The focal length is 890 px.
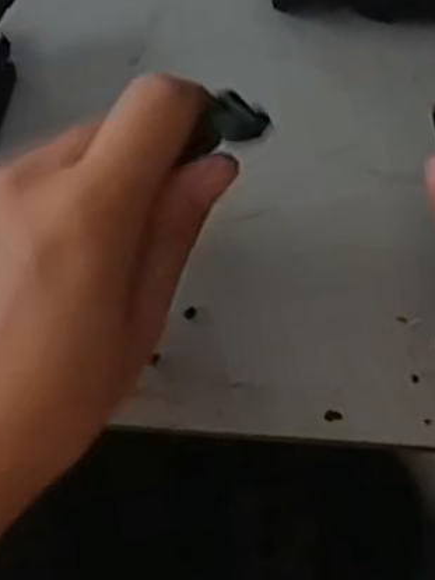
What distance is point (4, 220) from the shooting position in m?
0.223

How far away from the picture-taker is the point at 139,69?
33.8 centimetres

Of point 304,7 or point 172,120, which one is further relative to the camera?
point 304,7

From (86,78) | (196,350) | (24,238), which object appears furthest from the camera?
(86,78)

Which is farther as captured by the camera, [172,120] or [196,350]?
[196,350]

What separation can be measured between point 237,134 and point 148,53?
123mm

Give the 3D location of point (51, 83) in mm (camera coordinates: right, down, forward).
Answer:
(-63, -78, 330)

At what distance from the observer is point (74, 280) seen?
21.7 cm

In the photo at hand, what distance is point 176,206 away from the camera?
0.235 metres

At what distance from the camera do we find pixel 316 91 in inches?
13.47

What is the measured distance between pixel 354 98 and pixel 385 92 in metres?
0.012

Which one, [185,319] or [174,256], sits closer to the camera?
[174,256]

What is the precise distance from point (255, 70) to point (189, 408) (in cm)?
13.4

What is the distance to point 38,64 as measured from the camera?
33.1 centimetres

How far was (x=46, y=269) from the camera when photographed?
0.216 metres

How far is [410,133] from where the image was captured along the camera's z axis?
33.3 centimetres

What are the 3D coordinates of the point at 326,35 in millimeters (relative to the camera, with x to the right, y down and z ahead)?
(42, -98, 341)

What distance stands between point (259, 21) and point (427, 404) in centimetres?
15.7

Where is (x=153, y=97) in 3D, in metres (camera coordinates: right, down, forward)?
(-0.016, -0.049, 0.225)

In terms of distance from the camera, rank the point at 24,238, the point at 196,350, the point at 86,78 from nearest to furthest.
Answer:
the point at 24,238 < the point at 196,350 < the point at 86,78

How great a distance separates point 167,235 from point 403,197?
128 millimetres

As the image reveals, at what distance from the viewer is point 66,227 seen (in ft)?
0.710

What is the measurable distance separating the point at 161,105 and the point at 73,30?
13.0 centimetres
